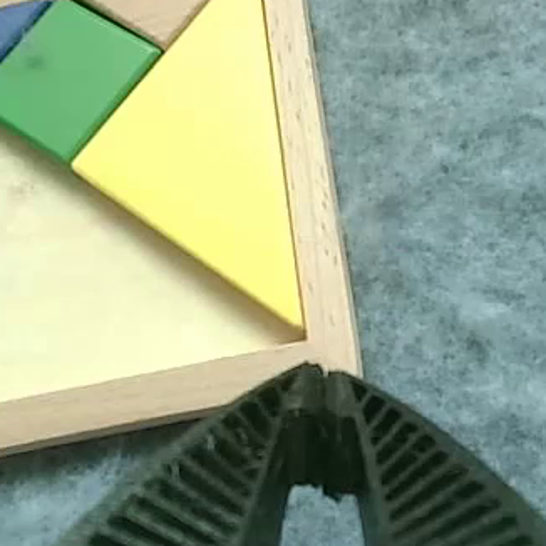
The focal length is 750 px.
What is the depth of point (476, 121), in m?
0.170
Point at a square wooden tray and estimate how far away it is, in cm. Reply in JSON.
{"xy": [4, 317], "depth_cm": 16.9}
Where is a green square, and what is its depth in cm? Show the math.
Pixel: (77, 62)
Opposite edges: (18, 132), (110, 22)
Apparent span = √((110 − 18)² + (132 − 22)²) = 143 px
Actual span ≈ 3.4 cm
Distance from the camera = focal length × actual span / apparent span = 750 × 3.4 / 143 = 17.8 cm
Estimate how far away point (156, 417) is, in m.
0.152
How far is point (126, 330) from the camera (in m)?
0.163
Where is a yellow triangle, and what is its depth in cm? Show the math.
Pixel: (185, 151)
Opposite edges: (72, 167), (278, 141)
Apparent span = √((278 − 72)² + (167 − 141)²) = 208 px
Actual span ≈ 4.8 cm
Distance from the camera = focal length × actual span / apparent span = 750 × 4.8 / 208 = 17.3 cm
